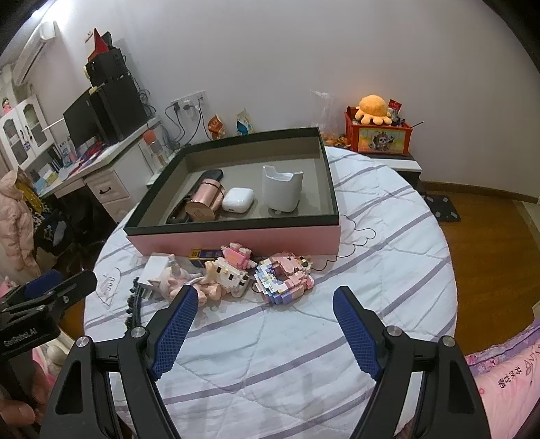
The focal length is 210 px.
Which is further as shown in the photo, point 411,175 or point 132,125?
point 132,125

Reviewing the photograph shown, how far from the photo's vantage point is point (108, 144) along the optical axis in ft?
3.076

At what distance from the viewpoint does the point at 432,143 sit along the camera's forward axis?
1.020 meters

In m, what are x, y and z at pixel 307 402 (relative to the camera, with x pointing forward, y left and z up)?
(0.126, -0.033, -0.150)

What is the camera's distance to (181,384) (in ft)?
0.487

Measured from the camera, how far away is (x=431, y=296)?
166 mm

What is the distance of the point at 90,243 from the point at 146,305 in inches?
69.89

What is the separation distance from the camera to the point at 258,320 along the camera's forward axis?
0.194m

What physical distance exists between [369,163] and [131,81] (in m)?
1.375

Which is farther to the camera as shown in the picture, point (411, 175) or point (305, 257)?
point (411, 175)

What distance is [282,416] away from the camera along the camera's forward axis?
119 mm

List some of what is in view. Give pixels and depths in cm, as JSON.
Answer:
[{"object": "plush octopus", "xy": [372, 109], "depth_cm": 84.1}]

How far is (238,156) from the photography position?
41.2 centimetres

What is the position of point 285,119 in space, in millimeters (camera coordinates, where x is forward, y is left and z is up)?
(1130, -89, 574)

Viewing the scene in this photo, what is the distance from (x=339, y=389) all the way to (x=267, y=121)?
1249mm

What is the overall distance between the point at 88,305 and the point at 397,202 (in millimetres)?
504

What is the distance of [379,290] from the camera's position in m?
0.190

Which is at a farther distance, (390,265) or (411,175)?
(411,175)
